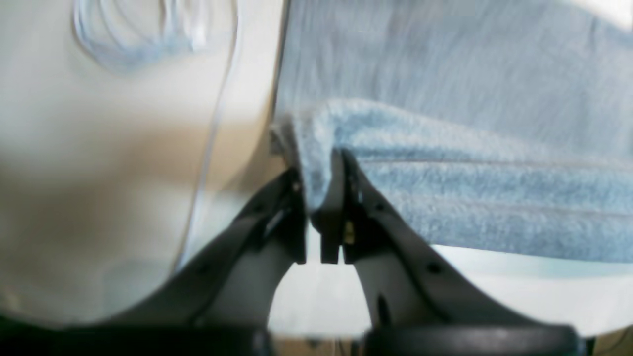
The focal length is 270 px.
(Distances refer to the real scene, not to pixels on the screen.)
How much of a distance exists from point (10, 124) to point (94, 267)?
0.145 metres

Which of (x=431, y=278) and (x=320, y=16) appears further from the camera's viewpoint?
(x=320, y=16)

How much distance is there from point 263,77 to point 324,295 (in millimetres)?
202

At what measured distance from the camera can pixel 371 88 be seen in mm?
224

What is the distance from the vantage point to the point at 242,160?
23.9cm

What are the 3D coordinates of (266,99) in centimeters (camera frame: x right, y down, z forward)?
(-5.0, -7.4, 24.3)

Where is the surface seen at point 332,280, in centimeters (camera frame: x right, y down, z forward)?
(0.9, 8.8, 23.8)

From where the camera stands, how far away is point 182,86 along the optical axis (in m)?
0.237

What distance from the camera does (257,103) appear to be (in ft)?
0.794

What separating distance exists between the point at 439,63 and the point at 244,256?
0.236m

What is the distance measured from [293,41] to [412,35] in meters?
0.103

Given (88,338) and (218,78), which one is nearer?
(88,338)

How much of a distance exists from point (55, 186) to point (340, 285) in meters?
0.261

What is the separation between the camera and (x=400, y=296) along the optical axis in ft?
0.214

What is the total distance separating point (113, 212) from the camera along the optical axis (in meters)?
0.228

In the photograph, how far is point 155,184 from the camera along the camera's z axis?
9.12 inches

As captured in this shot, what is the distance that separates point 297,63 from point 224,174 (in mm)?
115

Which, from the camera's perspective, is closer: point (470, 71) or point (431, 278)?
point (431, 278)

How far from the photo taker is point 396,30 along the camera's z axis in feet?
0.758

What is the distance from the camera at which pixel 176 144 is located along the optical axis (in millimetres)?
235

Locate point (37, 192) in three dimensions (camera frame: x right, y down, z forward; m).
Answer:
(-0.244, 0.010, 0.226)
